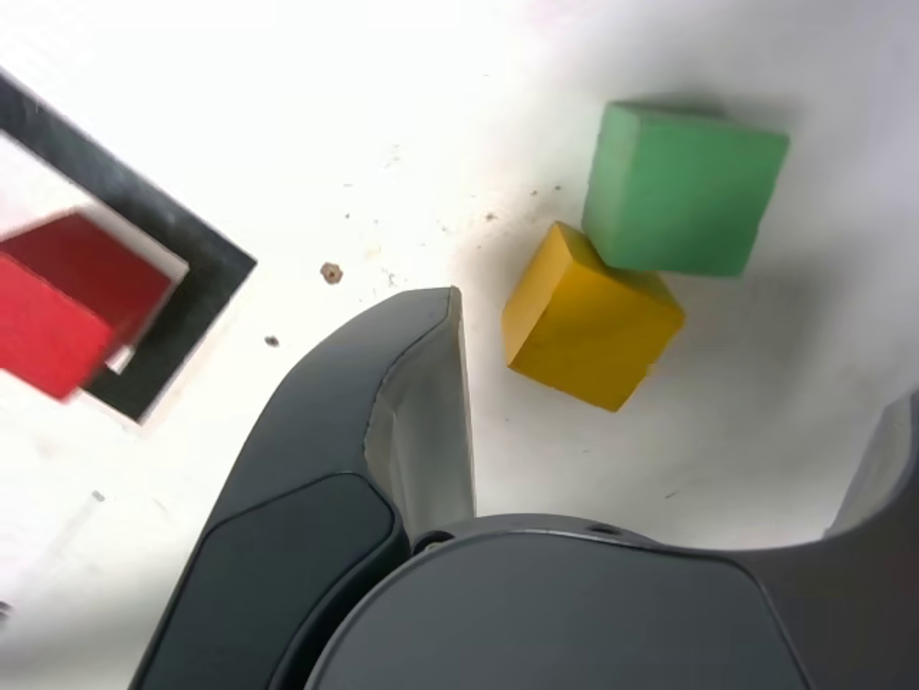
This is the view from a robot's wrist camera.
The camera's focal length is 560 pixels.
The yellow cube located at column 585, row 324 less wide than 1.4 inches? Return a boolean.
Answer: false
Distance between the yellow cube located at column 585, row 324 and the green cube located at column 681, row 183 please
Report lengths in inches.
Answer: 2 inches
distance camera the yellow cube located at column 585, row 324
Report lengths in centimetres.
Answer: 17 centimetres
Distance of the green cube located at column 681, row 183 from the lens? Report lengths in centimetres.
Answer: 15 centimetres
